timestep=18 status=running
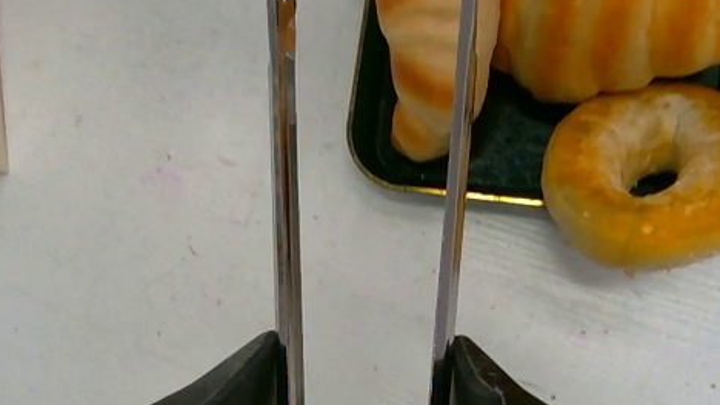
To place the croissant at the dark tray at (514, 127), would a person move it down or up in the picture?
down
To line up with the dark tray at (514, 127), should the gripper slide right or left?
right
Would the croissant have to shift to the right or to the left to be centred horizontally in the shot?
left
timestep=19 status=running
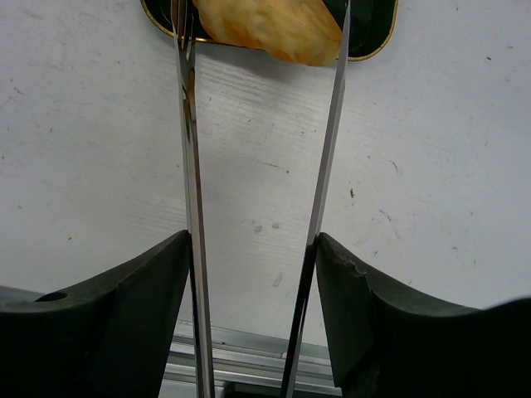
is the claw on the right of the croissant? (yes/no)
no
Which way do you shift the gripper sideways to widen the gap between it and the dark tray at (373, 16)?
left
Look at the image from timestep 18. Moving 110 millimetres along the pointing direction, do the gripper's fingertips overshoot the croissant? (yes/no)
no
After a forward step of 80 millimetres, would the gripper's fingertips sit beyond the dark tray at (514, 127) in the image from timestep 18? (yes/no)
no
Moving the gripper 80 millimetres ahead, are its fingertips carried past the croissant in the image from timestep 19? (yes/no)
no
